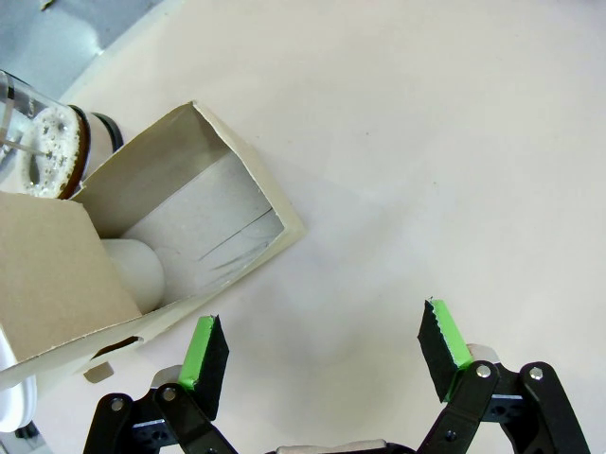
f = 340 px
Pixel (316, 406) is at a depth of 9.2 in.
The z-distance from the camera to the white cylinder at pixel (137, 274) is 8.6 in.
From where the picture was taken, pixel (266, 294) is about 9.6 in away.
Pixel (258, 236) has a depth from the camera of 9.7 in.
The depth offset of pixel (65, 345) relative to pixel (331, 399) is -5.1 in.
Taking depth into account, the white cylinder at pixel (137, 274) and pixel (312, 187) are 5.4 in apart.
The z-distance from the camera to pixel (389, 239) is 9.2 in.
